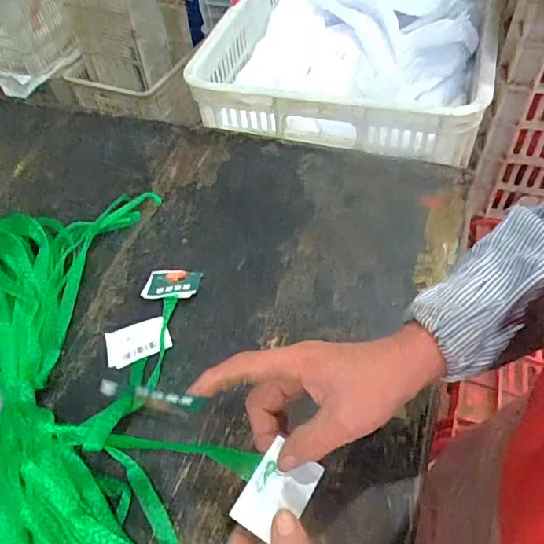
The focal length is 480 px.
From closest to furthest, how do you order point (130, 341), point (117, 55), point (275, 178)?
point (130, 341)
point (275, 178)
point (117, 55)

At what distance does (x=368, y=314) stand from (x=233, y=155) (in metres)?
0.302

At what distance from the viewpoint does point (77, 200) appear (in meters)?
0.661

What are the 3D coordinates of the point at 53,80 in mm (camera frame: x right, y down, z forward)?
(-815, -715, 1800)

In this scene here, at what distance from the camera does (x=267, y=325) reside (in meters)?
0.510

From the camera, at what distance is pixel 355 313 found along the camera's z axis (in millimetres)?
516

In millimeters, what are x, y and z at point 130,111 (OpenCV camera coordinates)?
(-539, -610, 1828)

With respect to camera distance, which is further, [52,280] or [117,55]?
[117,55]

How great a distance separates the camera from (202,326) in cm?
51.4

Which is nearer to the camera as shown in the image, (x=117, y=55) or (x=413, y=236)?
(x=413, y=236)

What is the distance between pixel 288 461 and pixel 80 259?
1.203ft

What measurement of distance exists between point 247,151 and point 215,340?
0.954ft

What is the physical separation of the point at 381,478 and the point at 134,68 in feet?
5.628

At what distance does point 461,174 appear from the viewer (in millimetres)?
614

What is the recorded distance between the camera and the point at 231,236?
1.929 ft

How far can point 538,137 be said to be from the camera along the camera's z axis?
69.5cm

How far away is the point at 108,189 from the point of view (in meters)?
0.668

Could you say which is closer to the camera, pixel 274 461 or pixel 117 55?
pixel 274 461

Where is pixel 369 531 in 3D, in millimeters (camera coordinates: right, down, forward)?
(79, 212, 394)

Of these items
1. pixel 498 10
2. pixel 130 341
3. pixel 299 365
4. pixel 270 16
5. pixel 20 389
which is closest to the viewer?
pixel 299 365

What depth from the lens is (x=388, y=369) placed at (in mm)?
321

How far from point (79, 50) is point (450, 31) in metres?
1.403

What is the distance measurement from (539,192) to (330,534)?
25.25 inches
